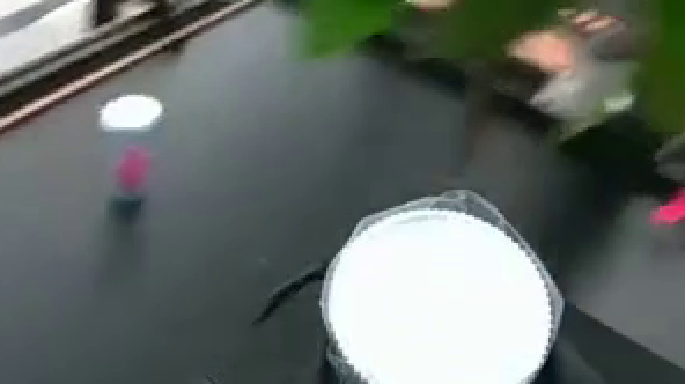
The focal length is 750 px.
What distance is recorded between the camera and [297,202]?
52.6 centimetres

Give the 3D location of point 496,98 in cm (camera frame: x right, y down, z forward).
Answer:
(14.2, -8.7, 69.1)

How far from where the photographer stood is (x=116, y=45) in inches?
24.67

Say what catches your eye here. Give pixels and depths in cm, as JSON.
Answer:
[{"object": "white-capped medicine bottle", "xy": [438, 350], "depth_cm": 8.0}]

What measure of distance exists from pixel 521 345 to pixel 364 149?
51.2cm

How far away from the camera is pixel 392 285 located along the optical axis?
8.3 cm

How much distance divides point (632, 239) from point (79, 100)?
16.96 inches

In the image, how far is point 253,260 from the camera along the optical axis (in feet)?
1.569

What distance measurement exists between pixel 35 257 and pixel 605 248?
1.284 ft

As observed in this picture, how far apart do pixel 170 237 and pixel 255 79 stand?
0.201 metres

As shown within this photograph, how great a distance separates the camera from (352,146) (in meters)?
0.590

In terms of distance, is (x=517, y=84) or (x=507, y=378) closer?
(x=507, y=378)

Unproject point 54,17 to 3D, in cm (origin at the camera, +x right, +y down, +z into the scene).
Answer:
(-75.7, -46.0, 198.0)

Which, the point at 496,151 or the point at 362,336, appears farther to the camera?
the point at 496,151

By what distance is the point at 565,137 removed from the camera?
66.3 cm

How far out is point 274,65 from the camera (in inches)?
25.71

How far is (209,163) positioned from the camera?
1.764 feet

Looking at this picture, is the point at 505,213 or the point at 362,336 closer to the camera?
the point at 362,336
